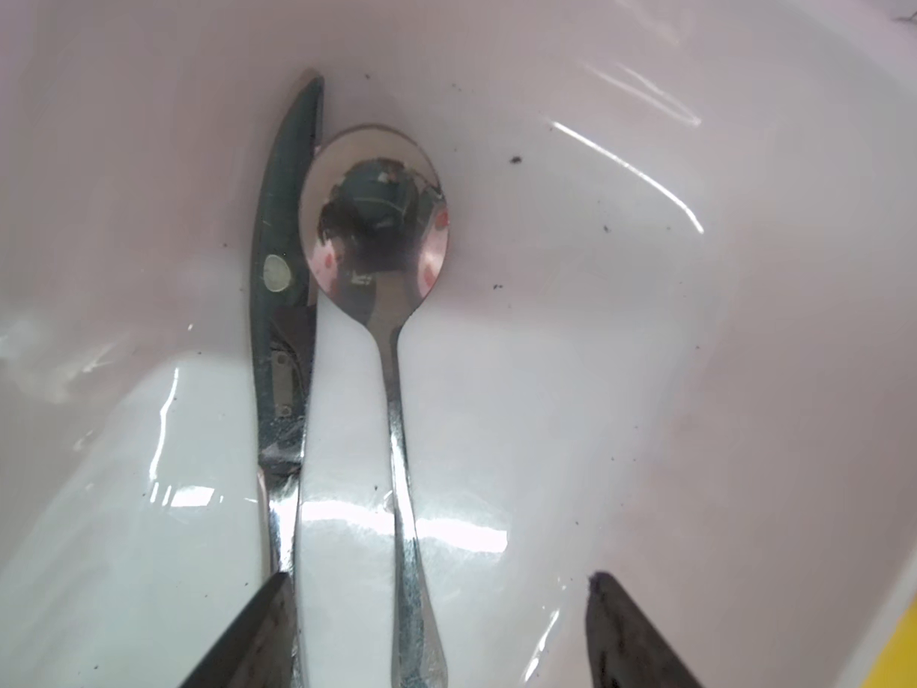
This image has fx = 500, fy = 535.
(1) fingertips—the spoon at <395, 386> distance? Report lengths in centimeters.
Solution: 5.7 cm
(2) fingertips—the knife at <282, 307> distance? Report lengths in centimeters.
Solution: 7.5 cm
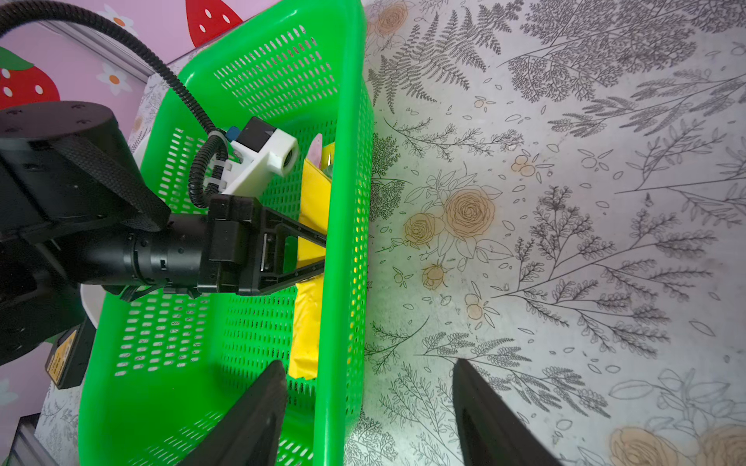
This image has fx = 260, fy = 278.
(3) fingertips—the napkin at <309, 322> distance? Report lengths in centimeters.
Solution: 13.9 cm
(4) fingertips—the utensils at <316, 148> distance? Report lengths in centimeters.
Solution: 20.6 cm
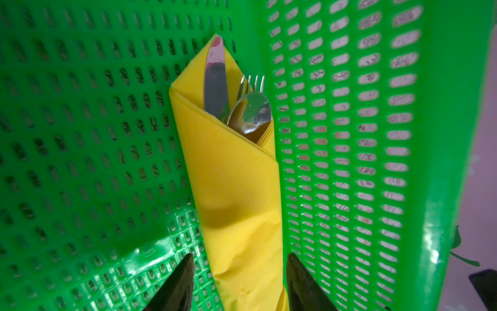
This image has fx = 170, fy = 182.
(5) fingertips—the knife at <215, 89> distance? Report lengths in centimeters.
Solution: 9.3 cm
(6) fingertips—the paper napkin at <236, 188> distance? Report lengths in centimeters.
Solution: 3.8 cm
